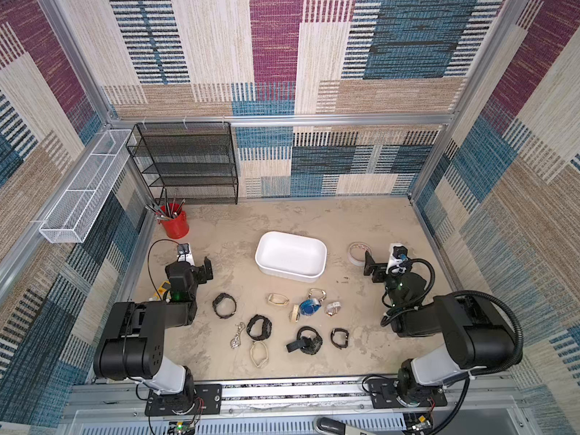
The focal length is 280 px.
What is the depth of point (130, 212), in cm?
110.8
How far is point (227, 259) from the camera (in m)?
1.038
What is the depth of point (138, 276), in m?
1.004
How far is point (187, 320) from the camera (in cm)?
69.6
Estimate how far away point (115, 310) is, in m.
0.498
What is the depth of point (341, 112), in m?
0.959
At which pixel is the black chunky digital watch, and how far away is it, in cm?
(258, 328), 87.2 cm
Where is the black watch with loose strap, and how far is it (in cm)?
(310, 342), 80.8 cm
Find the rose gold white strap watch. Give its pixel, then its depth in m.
(331, 309), 0.900 m
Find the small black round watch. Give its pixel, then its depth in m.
(339, 336), 0.858 m
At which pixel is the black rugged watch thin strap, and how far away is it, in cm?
(224, 305), 92.3 cm
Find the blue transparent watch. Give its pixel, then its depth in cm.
(307, 307), 86.1 cm
